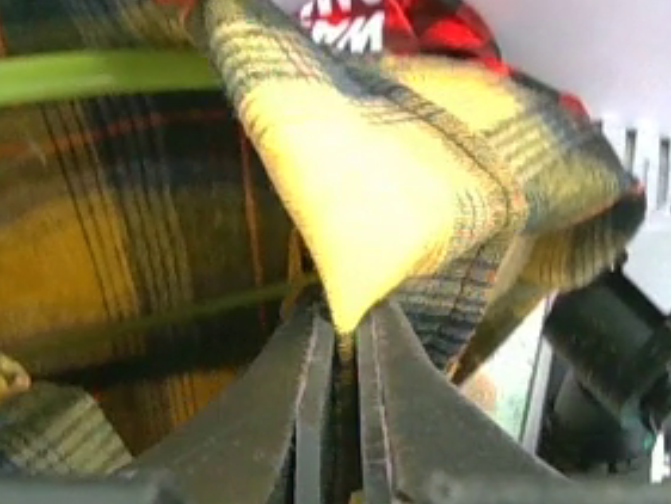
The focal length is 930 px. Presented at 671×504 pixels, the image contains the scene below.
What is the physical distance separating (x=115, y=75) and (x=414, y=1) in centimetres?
58.0

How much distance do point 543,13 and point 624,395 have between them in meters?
0.382

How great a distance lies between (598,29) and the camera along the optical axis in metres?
0.747

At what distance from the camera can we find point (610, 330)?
486mm

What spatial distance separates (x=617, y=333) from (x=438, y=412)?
415mm

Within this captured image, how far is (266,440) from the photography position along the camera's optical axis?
0.086 meters

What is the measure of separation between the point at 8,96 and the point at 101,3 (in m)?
0.032

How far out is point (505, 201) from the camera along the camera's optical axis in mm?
164

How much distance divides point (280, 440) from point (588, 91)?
756 millimetres

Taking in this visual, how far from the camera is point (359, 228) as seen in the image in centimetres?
13.1

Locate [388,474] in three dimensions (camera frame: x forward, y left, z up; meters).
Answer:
(0.077, -0.004, -0.018)

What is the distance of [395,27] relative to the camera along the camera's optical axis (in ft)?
2.345

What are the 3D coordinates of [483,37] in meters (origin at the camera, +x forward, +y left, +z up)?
(0.754, -0.122, 0.178)

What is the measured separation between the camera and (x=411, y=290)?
0.144 m

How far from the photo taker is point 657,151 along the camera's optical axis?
788 millimetres

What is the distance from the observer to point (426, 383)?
101 millimetres

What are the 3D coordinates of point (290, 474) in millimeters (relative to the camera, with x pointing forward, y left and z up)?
(78, 4, -18)
